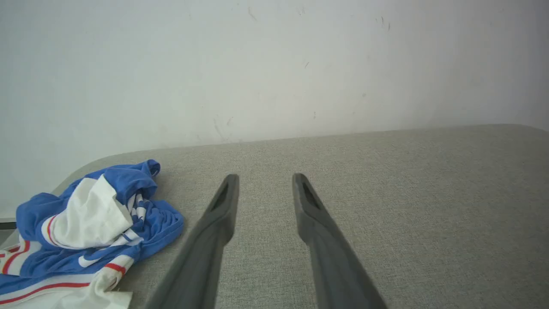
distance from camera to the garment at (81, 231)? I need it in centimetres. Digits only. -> 21.0
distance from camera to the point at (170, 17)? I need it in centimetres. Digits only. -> 41.8
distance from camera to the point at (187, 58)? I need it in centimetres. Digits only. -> 46.5
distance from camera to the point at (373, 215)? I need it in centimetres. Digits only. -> 25.7
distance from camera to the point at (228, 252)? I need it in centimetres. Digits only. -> 22.6
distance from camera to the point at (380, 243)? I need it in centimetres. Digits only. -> 22.7
